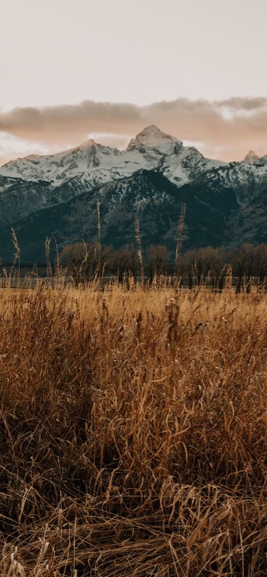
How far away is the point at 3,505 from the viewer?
2511mm

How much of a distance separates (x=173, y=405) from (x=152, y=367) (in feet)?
1.18

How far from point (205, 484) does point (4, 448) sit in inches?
47.7

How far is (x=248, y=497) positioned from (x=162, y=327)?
6.09 ft

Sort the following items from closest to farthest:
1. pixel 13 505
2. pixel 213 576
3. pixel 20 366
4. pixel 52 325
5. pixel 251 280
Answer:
pixel 213 576 → pixel 13 505 → pixel 20 366 → pixel 52 325 → pixel 251 280

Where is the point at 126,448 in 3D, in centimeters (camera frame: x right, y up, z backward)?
(-4, -88, -267)

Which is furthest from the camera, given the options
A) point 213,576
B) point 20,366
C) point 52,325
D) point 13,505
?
point 52,325

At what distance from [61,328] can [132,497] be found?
2.12 meters

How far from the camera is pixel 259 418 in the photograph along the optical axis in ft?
9.69

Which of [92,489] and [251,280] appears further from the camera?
[251,280]

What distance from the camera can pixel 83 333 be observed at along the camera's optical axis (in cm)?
425

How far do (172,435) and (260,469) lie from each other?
64cm

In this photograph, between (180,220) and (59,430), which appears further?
(180,220)

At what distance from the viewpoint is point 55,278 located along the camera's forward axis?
7.39m

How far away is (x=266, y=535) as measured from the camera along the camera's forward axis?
2327mm

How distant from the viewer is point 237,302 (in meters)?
8.81

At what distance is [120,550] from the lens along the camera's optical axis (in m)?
2.20

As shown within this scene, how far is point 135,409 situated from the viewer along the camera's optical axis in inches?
112

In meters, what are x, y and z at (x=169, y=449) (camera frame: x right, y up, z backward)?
(0.20, -0.88, -2.66)

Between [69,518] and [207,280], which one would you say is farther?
[207,280]

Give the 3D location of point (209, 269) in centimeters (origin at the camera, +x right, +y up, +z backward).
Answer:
(163, 39, -1038)

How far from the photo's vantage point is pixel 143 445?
2739 mm

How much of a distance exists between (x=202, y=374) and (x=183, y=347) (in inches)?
24.1
